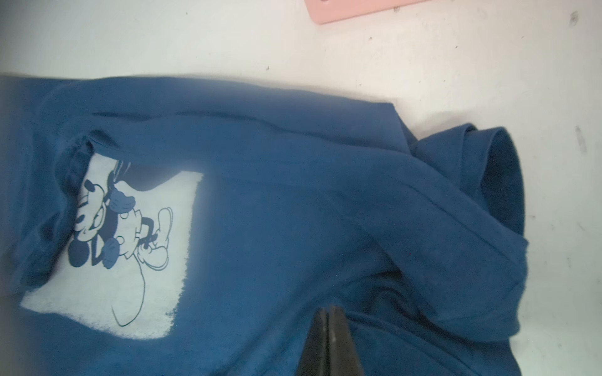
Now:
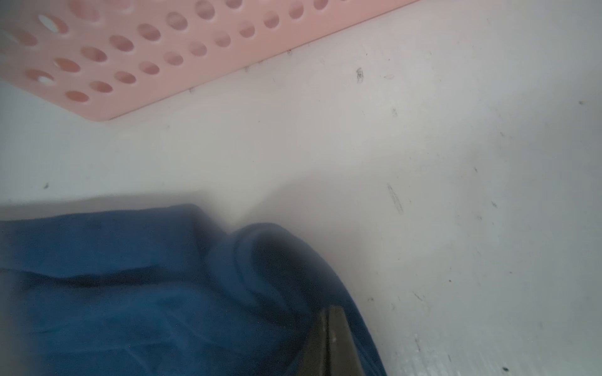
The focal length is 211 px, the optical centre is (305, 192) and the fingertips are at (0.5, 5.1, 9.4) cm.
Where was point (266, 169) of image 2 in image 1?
[455, 90]
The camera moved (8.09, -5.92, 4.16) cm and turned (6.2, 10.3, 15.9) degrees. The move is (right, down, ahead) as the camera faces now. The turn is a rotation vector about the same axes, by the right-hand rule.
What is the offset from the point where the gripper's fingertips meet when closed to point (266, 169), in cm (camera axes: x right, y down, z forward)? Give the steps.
Same point in image 1: (455, 90)
Lens distortion: small
With the camera's turn undone = (455, 90) rotated by (-6.2, -10.3, -15.9) degrees = (374, 97)
Parallax in x = 374 - 266 = 108 px
Pixels from centre = 374 - 305 = 69 px
Depth = (focal length * move right - pixels from centre * move ahead) / parallax = (211 * 8.09 - 69 * 4.16) / 108 = (1706.99 - 287.04) / 108 = 1419.95 / 108 = 13.1 cm
Right of the camera = (x - centre x) * depth / focal length = (266 - 305) * 13.1 / 211 = -2.4 cm
Down from the camera = (y - centre y) * depth / focal length = (169 - 192) * 13.1 / 211 = -1.4 cm
Offset = (right, down, depth) - fingertips = (-2.4, -1.4, 13.1) - (0.5, 5.1, 9.4) = (-2.9, -6.5, 3.7) cm
Between the fingers? no
